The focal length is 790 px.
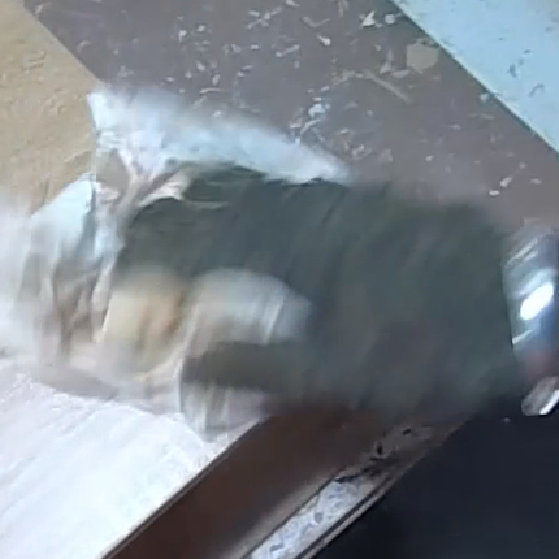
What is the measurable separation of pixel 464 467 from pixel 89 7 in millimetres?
990

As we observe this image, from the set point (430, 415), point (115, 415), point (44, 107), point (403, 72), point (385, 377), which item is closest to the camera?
point (385, 377)

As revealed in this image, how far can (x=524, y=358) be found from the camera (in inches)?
9.96

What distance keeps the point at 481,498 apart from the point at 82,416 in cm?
109.7

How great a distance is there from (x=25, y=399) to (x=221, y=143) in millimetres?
140

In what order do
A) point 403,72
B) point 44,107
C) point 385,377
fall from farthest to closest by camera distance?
point 403,72, point 44,107, point 385,377

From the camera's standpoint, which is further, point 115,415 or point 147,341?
point 115,415

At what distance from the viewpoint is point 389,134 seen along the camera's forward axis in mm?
534

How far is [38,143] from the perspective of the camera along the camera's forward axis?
0.355 meters

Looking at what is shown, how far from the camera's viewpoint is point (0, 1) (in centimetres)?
38.1

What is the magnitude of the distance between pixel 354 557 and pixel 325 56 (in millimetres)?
904

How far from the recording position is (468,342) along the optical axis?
25.1cm

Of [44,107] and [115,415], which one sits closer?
[115,415]

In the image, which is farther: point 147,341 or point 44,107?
point 44,107

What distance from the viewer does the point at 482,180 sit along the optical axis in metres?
0.524

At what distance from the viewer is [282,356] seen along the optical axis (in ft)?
0.908

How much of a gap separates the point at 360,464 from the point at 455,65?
0.284m

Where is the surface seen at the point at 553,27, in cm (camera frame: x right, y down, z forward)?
(20.8, -19.1, 58.7)

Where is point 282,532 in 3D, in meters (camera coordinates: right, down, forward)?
(0.002, 0.141, 0.456)

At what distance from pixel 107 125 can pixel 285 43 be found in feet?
0.841

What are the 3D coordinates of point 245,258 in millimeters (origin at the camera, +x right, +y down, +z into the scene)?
(-12, -8, 276)

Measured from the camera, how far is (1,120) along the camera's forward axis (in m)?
0.358

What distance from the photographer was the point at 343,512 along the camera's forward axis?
1.524 feet
